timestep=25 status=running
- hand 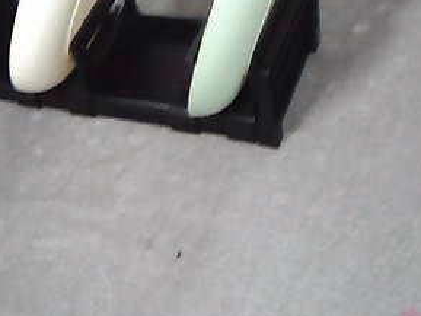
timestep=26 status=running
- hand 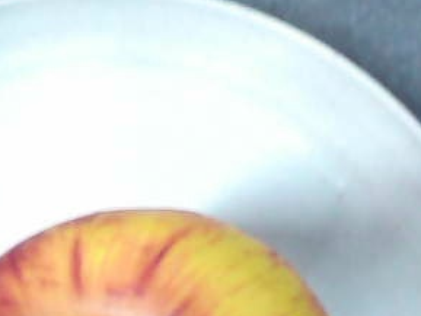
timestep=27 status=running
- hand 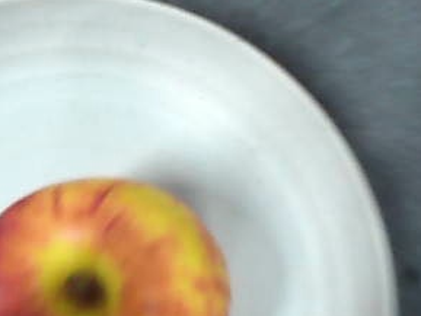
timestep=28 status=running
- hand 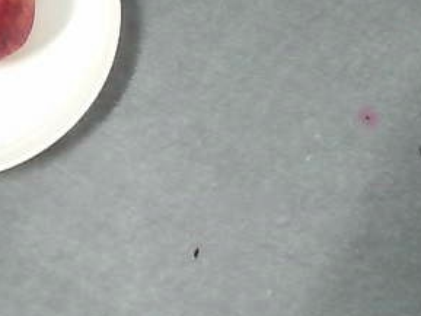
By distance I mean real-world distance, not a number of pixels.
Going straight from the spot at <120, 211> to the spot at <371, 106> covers 6.4 inches.
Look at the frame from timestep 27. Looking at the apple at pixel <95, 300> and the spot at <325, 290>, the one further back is the spot at <325, 290>.
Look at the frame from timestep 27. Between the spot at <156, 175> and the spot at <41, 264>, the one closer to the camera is the spot at <41, 264>.
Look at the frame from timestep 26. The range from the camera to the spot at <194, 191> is 7.0 inches.
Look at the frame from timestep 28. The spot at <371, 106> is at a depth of 16.2 inches.
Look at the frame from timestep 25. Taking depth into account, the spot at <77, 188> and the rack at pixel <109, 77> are 4.5 inches apart.
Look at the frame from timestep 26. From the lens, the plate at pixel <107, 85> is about 7.2 inches away.
